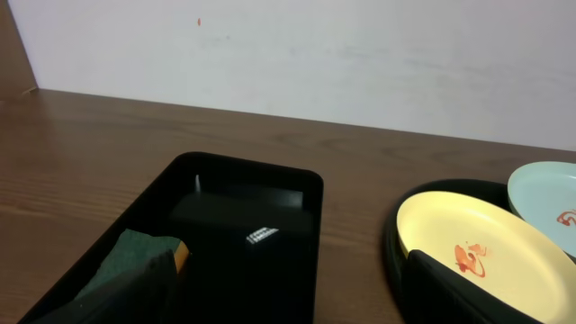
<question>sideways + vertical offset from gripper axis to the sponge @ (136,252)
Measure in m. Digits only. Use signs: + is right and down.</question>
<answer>[-0.131, 0.106]</answer>
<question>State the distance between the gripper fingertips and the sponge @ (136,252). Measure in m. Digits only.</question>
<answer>0.206</answer>
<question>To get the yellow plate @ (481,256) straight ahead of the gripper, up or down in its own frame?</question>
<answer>down</answer>
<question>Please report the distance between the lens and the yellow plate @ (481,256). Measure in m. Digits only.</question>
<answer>0.323</answer>
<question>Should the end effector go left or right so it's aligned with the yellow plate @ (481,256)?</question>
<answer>right</answer>
